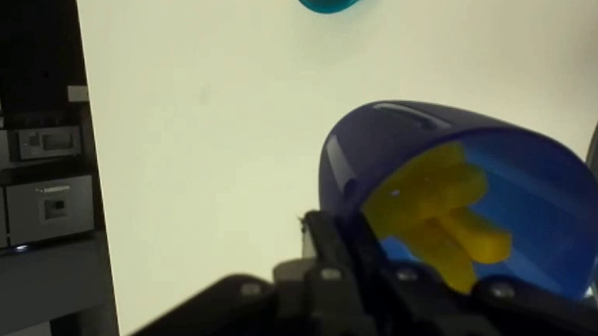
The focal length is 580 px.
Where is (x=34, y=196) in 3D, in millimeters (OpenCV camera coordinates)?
(-979, 107, 2028)

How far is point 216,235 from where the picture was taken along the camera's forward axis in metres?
0.56

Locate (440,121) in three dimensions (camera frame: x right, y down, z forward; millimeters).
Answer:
(40, -13, 174)

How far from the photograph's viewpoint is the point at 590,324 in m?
0.12

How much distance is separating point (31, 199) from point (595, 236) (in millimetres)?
2139

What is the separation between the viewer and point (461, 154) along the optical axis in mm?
201

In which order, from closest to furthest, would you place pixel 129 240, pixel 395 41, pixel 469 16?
pixel 469 16, pixel 395 41, pixel 129 240

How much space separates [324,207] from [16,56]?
2.07 meters

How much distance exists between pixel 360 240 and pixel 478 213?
6.8cm

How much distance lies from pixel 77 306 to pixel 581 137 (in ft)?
7.55

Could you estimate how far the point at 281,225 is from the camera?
0.49 m

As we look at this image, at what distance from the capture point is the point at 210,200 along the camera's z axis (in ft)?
1.82

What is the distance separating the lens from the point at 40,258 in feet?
6.92

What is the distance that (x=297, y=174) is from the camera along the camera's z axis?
46.8 centimetres

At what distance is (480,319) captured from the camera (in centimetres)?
10.8

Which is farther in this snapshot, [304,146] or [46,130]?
[46,130]

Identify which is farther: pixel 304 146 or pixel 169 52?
pixel 169 52

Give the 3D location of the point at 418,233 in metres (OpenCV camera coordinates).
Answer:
(0.039, 0.022, 0.195)

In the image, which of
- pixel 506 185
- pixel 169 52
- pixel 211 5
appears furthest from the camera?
pixel 169 52

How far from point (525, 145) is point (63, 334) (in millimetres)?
2793

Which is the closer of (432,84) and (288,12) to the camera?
(432,84)

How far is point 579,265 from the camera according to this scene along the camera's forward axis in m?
0.18

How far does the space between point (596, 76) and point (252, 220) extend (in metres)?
0.29
